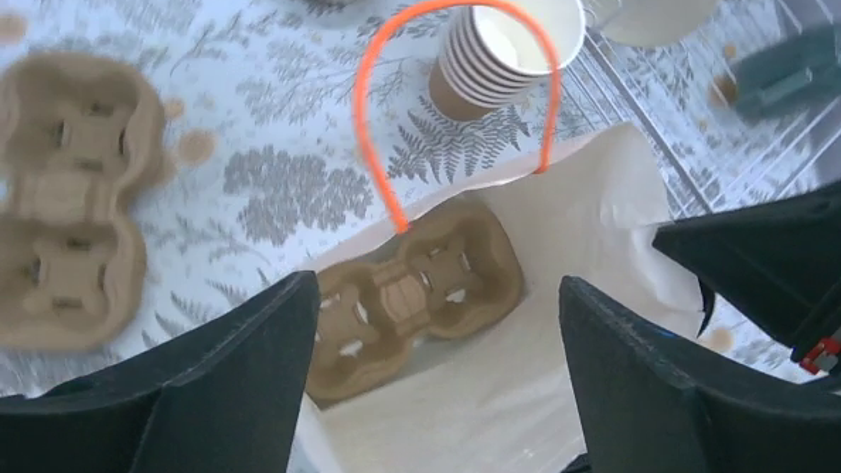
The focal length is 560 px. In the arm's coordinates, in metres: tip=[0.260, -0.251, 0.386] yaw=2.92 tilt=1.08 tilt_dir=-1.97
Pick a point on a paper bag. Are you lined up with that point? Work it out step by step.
Paper bag: pixel (599, 196)
Where the gripper would land if lowered vertically: (309, 308)
Gap right in the image ≈ 0.135 m
Gap up in the image ≈ 0.060 m
Image right, in the arm's axes = (cos(yaw), sin(yaw)) = (cos(2.92), sin(2.92)) = (-0.976, 0.220)
Image up, in the arm's axes = (-sin(yaw), cos(yaw)) = (-0.220, -0.976)
Move = gap right * image right + gap up * image up = 0.135 * (-0.976, 0.220) + 0.060 * (-0.220, -0.976) = (-0.145, -0.029) m
Target = tip + move = (0.260, -0.251) + (-0.145, -0.029) = (0.115, -0.280) m
Length of the move = sqrt((-0.145)^2 + (-0.029)^2) = 0.148 m
Lined up (within 0.02 m)? 0.148 >= 0.02, so no
